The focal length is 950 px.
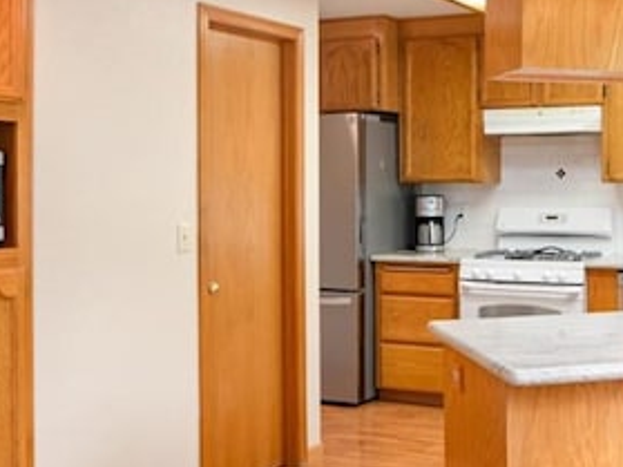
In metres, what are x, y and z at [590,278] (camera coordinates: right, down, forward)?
(1.54, 0.24, 5.10)

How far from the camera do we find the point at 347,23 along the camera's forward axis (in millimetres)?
6137

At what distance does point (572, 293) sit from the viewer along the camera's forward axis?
16.9 feet

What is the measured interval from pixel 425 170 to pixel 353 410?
158cm

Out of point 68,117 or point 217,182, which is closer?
point 68,117

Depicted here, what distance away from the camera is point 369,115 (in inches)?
234

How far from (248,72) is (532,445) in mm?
2567

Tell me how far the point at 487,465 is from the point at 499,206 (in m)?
3.89

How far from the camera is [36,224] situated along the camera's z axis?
325 cm

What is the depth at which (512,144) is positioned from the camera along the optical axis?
6.07m

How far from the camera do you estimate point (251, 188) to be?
4404 millimetres

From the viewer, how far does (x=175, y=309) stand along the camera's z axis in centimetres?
388

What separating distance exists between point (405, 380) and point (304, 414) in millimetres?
1353

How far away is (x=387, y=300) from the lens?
231 inches

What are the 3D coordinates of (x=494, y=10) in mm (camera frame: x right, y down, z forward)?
(515, -628, 2664)

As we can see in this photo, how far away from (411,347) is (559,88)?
1.79 m

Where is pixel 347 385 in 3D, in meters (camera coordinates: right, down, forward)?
(0.22, 0.94, 5.88)

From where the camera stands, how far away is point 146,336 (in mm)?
3727

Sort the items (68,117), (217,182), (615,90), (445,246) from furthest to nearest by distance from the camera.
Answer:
1. (445,246)
2. (615,90)
3. (217,182)
4. (68,117)

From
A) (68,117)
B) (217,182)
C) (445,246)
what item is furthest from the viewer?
(445,246)

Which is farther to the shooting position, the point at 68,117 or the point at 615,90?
the point at 615,90

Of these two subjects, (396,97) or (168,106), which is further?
(396,97)

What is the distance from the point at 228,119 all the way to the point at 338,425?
78.8 inches
